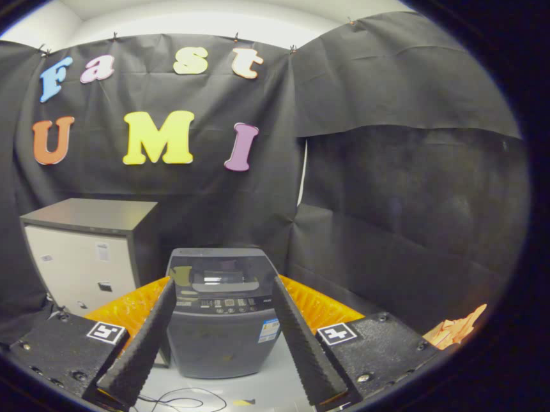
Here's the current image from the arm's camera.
(1) How far is the pale cabinet @ <85, 255> from where the picture was taken, in cm?
Solution: I'd say 34.0cm.
(2) How far is the point at <114, 323> from where the picture was taken, in cm?
Solution: I'd say 6.2cm.
(3) How far is the point at <140, 132> from where the picture was taken, in cm?
Solution: I'd say 78.3cm.
(4) How far is the point at <311, 220> from where the picture was taken, in cm?
Solution: I'd say 107.1cm.
(5) How far is the point at <301, 280> from where the picture was taken, in cm?
Solution: I'd say 106.3cm.
